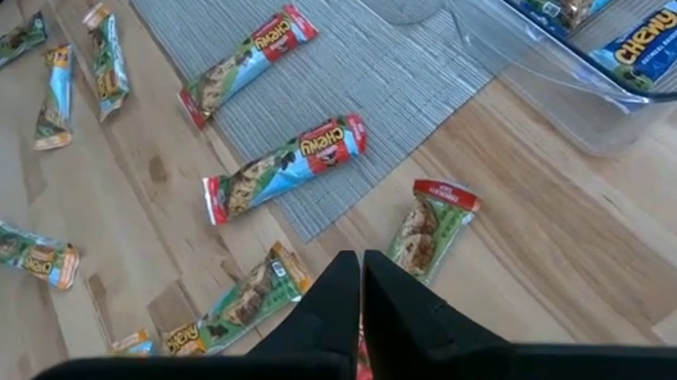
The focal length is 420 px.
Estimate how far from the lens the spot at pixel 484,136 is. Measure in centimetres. 27.7 cm.
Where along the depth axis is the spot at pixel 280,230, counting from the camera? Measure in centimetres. 30.9 cm.
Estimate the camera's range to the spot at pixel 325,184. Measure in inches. 12.1 in.
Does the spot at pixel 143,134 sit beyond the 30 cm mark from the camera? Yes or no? Yes.
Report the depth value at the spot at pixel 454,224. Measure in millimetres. 256 mm.
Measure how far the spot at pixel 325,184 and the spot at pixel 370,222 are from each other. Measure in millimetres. 46 mm.
